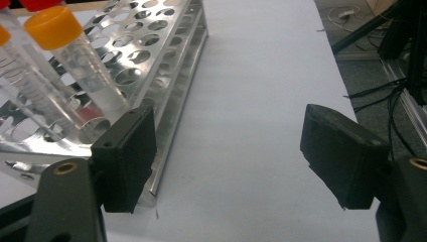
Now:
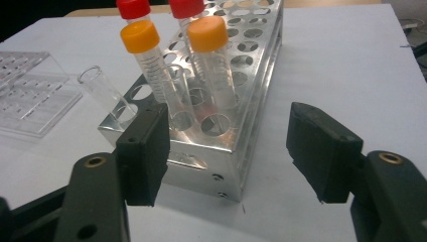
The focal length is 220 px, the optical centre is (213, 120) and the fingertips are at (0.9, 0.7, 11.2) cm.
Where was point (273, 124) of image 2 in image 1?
[193, 119]
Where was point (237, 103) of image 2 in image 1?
[124, 102]
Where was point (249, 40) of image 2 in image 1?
[151, 33]
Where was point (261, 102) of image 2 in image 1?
[176, 97]
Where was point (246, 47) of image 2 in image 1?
[148, 41]
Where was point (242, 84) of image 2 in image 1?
[134, 80]
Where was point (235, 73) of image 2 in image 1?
[129, 69]
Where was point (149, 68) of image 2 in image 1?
[6, 72]
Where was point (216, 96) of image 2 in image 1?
[93, 97]
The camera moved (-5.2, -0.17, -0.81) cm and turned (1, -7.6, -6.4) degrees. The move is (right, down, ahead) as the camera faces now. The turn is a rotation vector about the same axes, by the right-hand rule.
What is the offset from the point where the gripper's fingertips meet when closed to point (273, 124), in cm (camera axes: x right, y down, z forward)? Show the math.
Match in image 1: (193, 119)
Lens distortion: small
With the camera's turn undone = (193, 119) rotated by (-1, 7.6, 6.4) degrees = (222, 122)
Parallax in x = 222 - 273 = -51 px
Pixels from centre = 222 - 213 = 9 px
Depth = (focal length * move right - pixels from centre * move ahead) / parallax = (220 * (-5.2) - 9 * (-0.81)) / (-51) = (-1144 - (-7.29)) / (-51) = -1136.71 / (-51) = 22.3 cm
Right of the camera = (x - centre x) * depth / focal length = (273 - 213) * 22.3 / 220 = 6.1 cm
Down from the camera = (y - centre y) * depth / focal length = (124 - 120) * 22.3 / 220 = 0.4 cm
From the fingertips = (right, down, depth) - fingertips = (6.1, 0.4, 22.3) - (0.9, 0.7, 11.2) = (5.2, -0.3, 11.1) cm
Would the fingertips close on that exact spot? no
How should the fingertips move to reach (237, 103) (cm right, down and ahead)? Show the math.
Match in image 1: (124, 102)
Lens distortion: small
With the camera's turn undone = (124, 102) rotated by (-1, 7.6, 6.4) degrees = (159, 99)
Parallax in x = 159 - 237 = -78 px
Pixels from centre = 159 - 213 = -54 px
Depth = (focal length * move right - pixels from centre * move ahead) / parallax = (220 * (-5.2) - (-54) * (-0.81)) / (-78) = (-1144 - 43.74) / (-78) = -1187.74 / (-78) = 15.2 cm
Right of the camera = (x - centre x) * depth / focal length = (237 - 213) * 15.2 / 220 = 1.7 cm
Down from the camera = (y - centre y) * depth / focal length = (103 - 120) * 15.2 / 220 = -1.2 cm
From the fingertips = (right, down, depth) - fingertips = (1.7, -1.2, 15.2) - (0.9, 0.7, 11.2) = (0.8, -1.9, 4.0) cm
Would the fingertips close on that exact spot? no
